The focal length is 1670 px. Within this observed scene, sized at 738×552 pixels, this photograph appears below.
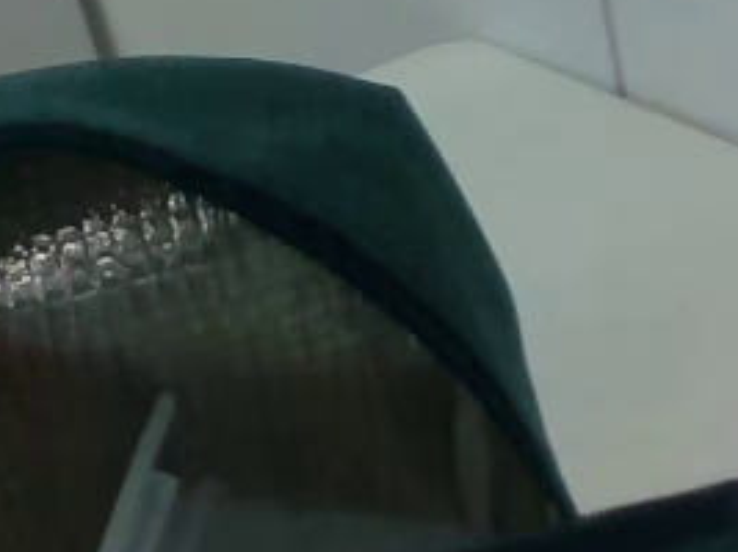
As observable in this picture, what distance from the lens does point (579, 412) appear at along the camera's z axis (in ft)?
1.842

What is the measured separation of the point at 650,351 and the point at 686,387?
0.087 ft

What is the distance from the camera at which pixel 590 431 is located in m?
0.550

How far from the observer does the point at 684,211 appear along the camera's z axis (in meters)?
0.664

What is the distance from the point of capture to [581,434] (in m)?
0.550

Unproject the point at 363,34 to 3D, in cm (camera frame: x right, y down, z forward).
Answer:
(-0.3, -14.1, 97.1)

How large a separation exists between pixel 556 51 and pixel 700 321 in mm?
232

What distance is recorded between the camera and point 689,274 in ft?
2.038

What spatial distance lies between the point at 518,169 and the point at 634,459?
0.224m

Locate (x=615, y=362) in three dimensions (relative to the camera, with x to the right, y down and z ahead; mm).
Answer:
(85, 30, 581)

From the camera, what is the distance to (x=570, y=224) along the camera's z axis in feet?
2.218

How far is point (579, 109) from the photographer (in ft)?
2.520

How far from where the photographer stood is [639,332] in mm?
595

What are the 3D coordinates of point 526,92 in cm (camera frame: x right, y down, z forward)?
(7.5, -8.8, 79.7)

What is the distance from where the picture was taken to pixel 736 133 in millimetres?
678
